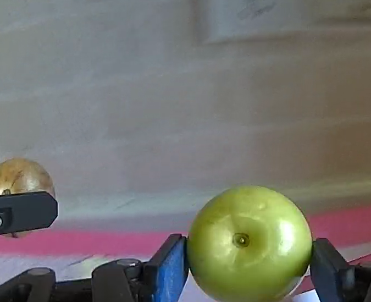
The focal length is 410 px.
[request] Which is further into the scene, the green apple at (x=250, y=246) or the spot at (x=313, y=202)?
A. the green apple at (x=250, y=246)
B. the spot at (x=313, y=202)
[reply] B
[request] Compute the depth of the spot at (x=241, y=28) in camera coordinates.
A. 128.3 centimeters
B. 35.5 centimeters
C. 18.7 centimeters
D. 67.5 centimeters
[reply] B
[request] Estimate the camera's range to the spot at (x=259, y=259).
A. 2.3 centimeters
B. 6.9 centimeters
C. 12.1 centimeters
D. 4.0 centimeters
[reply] C
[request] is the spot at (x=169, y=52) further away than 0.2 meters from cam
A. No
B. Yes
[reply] B
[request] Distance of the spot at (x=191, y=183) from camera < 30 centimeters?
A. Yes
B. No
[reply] B
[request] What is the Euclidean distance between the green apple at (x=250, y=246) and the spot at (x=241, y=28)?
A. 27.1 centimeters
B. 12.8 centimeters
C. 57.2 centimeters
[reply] A
